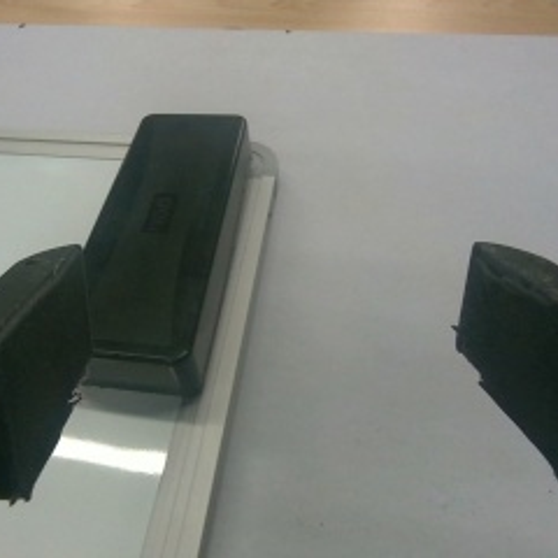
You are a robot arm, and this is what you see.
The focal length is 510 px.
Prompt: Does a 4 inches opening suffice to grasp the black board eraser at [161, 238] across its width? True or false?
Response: true

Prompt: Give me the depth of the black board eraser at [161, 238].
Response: approx. 7.3 inches

